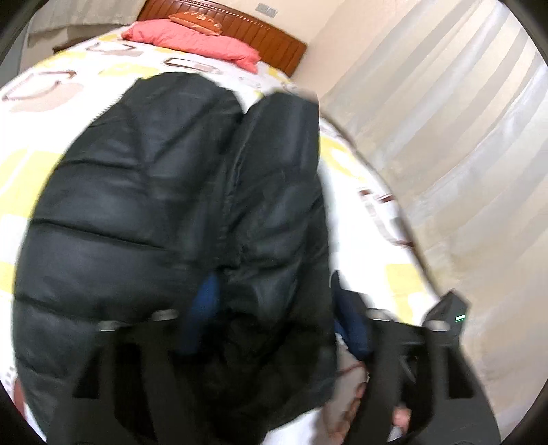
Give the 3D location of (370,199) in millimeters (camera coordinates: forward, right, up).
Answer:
(586, 288, 70)

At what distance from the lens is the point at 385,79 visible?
658mm

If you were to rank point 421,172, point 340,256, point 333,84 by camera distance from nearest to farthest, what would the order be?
point 340,256
point 421,172
point 333,84

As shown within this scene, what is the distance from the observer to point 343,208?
462mm

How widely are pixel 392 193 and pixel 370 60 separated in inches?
26.25

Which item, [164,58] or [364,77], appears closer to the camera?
[164,58]

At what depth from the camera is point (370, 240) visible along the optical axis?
0.442 m

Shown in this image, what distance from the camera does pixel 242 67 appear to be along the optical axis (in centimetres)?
91.9

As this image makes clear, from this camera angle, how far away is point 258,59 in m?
1.003

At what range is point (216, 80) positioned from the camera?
61.3 centimetres

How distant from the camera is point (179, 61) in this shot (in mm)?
612

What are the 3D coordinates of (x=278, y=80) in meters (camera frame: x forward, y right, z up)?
(1.177, 0.036, 0.938)

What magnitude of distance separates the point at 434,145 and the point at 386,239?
37.8 centimetres

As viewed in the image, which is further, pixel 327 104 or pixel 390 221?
pixel 327 104

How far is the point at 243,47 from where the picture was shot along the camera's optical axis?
90.7 cm

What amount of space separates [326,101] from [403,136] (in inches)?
18.96

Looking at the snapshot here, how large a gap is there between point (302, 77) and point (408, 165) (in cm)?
114.7
